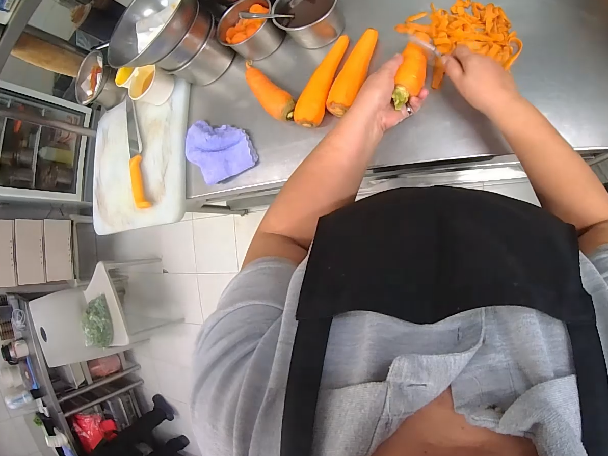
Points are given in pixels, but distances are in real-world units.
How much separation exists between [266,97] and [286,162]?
0.123 meters

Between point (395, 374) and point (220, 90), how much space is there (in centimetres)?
69.2

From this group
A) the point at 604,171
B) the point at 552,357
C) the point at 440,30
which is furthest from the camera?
the point at 604,171

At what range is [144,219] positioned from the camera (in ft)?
2.165

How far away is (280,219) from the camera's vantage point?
368 mm

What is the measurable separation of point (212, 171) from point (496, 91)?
48.8 cm

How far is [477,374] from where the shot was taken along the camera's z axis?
14.1 cm

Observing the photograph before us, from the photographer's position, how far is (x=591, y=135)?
1.081ft

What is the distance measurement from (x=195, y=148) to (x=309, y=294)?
0.471 meters

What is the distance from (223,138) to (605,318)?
0.601 meters

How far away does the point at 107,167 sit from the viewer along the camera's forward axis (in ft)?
2.409

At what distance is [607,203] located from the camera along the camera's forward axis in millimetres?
225

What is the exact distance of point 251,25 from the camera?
51.1cm

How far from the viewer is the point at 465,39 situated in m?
0.405

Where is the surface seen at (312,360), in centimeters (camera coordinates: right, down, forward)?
(0.2, 7.6, 17.0)

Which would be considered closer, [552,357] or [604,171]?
[552,357]

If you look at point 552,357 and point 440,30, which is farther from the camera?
point 440,30

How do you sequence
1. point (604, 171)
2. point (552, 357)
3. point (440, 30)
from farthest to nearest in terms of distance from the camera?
point (604, 171) → point (440, 30) → point (552, 357)

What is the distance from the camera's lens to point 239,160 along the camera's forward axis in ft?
1.843

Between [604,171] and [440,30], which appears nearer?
[440,30]

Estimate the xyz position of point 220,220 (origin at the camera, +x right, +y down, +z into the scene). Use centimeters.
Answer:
(-44.4, -3.6, 161.8)

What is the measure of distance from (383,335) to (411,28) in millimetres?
523

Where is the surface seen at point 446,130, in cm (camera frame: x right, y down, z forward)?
(22.2, -15.7, 44.1)
